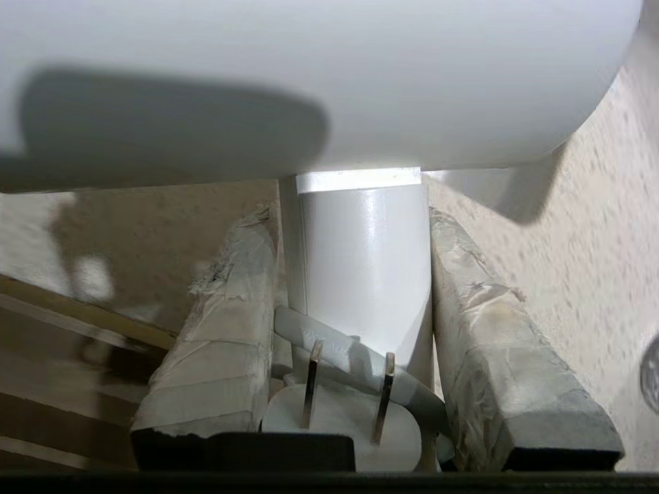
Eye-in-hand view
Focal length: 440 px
Input: Work out how far the point at (84, 202) is from the camera's viewpoint.
Output: Along the camera's viewing axis, the point at (84, 202) is 20.2 centimetres out.
Input: Report the depth value at the point at (27, 251).
Output: Along the camera's viewing axis, the point at (27, 251) is 19.5 centimetres out.
Input: Compute the depth of the point at (79, 261) in camera coordinates.
Output: The point at (79, 261) appears at a camera distance of 20.2 centimetres.
Input: Estimate the camera's range to the point at (14, 205).
Output: Looking through the camera, the point at (14, 205) is about 19.3 centimetres away.
